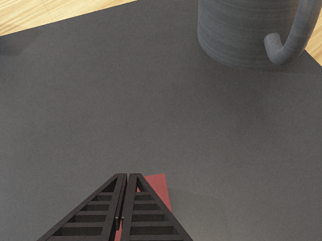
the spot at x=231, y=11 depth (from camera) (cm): 18.5
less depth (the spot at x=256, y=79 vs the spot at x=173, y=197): spot at x=173, y=197
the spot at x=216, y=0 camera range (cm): 18.9
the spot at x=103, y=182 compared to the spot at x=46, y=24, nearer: spot at x=103, y=182
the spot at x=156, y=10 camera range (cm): 26.7
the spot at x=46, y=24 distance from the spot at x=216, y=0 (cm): 16.0
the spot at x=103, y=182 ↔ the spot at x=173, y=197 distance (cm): 4.2
